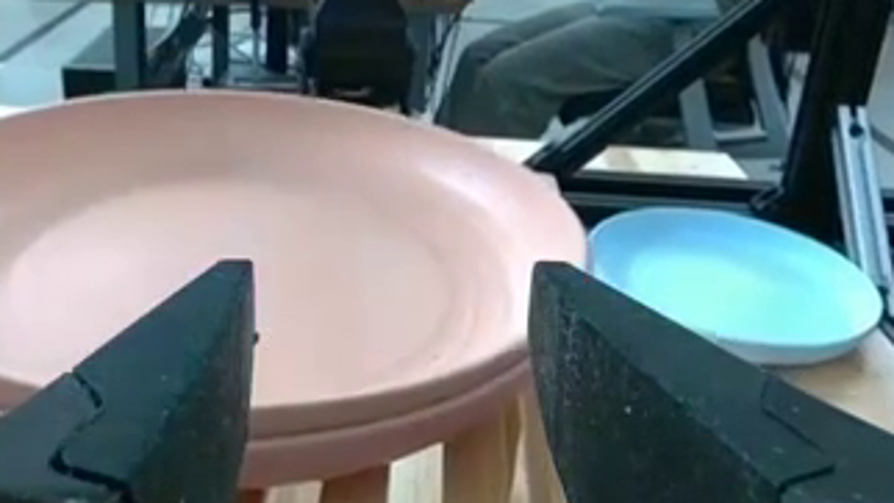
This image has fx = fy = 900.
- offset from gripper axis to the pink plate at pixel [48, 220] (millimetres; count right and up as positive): (-90, -52)
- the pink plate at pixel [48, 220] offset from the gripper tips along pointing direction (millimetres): 139
